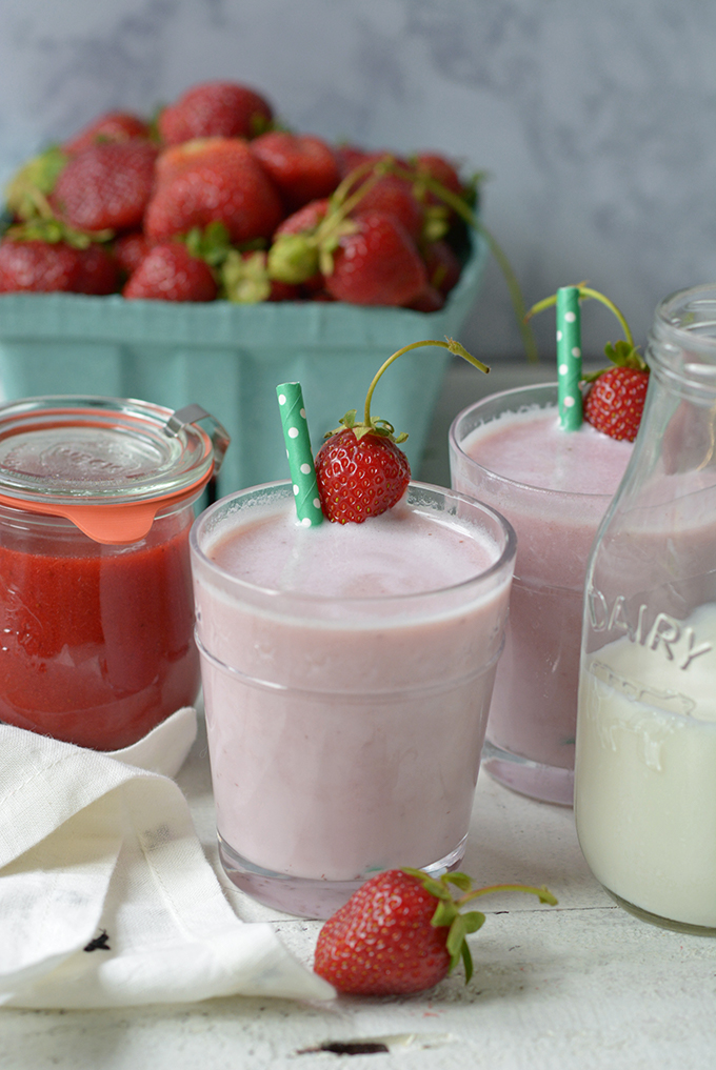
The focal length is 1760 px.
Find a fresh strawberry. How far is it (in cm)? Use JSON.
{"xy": [401, 933], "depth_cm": 37.3}
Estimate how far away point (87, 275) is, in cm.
63.7
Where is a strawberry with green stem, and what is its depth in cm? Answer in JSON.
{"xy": [339, 224], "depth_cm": 62.0}
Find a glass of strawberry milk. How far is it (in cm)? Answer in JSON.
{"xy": [344, 685], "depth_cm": 38.5}
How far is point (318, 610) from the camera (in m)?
0.380
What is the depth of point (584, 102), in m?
0.746
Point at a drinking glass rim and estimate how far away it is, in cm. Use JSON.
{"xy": [353, 599], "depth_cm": 37.6}
